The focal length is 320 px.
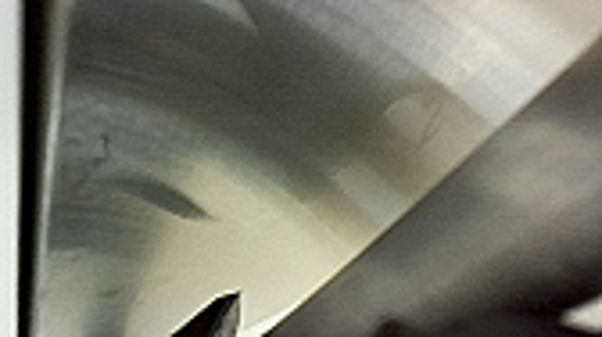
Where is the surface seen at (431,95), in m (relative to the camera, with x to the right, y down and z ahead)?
(0.055, -0.031, 0.136)

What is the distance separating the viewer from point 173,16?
3.11 inches

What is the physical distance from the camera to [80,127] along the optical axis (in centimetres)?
9.2

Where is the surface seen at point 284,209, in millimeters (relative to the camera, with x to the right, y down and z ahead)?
(-9, 23, 180)

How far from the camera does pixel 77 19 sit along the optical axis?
0.231 ft

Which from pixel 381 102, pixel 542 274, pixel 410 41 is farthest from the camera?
pixel 542 274

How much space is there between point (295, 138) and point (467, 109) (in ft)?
0.266

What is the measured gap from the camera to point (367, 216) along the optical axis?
0.688 feet

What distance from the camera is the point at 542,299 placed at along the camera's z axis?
15.8 cm

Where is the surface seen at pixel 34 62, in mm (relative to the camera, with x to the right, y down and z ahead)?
(-64, -25, 78)

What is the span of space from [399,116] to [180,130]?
0.091 metres

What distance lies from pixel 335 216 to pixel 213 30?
14.2 centimetres

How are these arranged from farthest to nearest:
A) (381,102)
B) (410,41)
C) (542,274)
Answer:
1. (542,274)
2. (381,102)
3. (410,41)

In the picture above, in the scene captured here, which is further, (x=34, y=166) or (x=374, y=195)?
(x=374, y=195)

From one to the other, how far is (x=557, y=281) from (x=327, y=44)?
16.6 centimetres

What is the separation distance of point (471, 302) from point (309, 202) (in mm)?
137

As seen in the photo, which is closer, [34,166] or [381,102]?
[34,166]

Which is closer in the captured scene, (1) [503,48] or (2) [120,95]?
(2) [120,95]

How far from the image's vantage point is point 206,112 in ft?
0.357

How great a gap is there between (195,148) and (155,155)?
1.4 centimetres

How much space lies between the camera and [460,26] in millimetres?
114

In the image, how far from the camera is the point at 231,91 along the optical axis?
4.17 inches

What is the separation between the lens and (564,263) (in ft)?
0.586
